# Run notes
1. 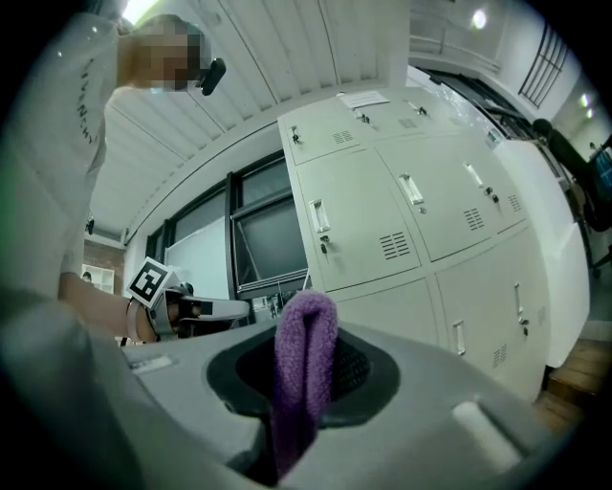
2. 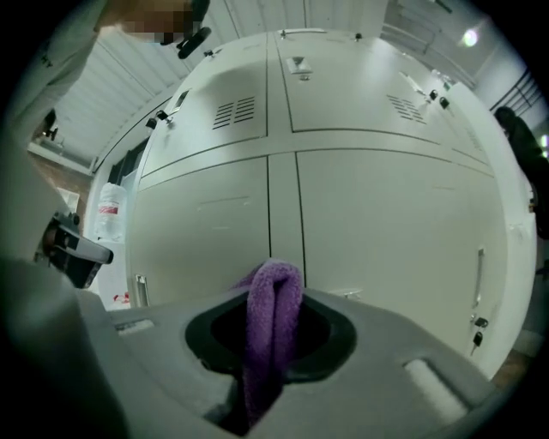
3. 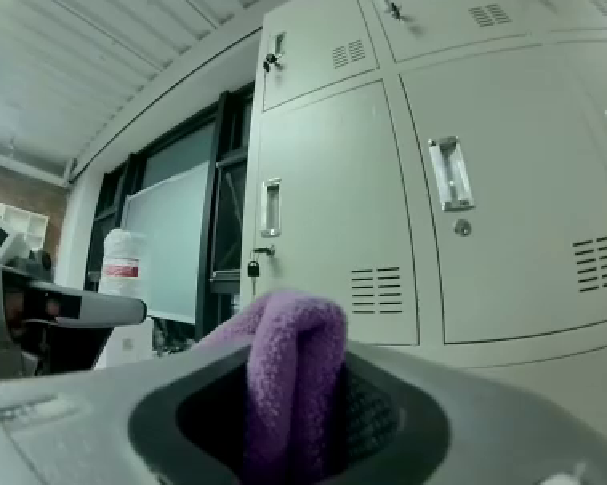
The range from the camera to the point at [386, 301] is 0.314 meters.
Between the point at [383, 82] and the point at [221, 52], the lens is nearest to the point at [383, 82].
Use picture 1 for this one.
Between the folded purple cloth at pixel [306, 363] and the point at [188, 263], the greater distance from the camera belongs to the point at [188, 263].
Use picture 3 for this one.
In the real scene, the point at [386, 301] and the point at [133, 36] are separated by 2.513 meters, point to point.
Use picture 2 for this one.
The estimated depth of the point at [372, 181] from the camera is 0.114 meters.
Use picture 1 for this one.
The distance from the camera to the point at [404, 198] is 0.365 meters.
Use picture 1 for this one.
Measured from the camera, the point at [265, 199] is 1.405 meters away.
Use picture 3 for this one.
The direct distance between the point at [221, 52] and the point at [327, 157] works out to 1.798 meters.
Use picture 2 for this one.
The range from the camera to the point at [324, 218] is 0.118 meters.
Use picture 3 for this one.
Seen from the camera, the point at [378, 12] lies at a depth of 0.379 meters.
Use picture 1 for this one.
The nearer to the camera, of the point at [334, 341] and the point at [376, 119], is the point at [334, 341].
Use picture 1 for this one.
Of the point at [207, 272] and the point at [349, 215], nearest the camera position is the point at [349, 215].
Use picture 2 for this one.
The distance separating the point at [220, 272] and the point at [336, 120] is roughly 0.228 meters.
